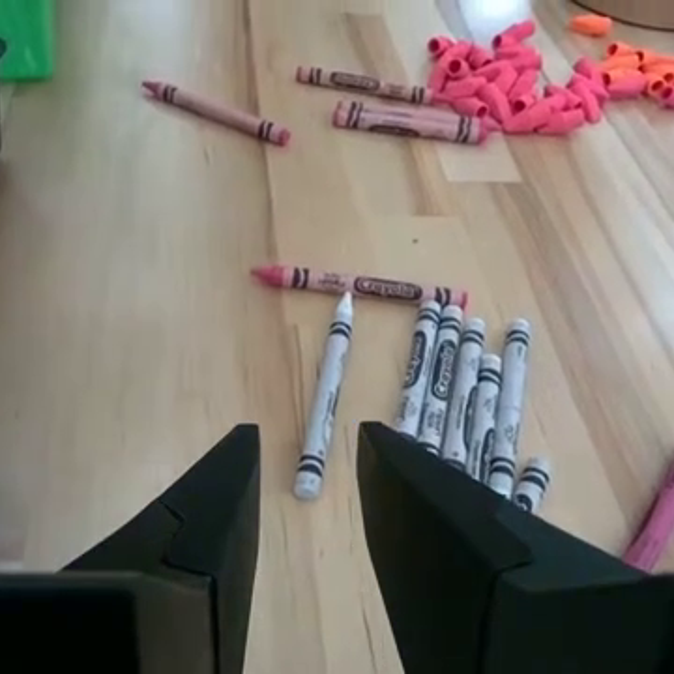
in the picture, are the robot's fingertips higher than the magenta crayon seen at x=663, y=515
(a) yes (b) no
a
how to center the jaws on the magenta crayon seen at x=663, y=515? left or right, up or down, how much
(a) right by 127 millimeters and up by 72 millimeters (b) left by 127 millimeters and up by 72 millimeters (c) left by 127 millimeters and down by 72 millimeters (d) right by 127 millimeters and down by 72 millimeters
d
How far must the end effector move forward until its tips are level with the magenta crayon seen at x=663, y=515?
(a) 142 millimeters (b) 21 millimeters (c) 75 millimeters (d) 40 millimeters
c
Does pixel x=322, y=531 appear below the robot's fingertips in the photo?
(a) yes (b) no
a
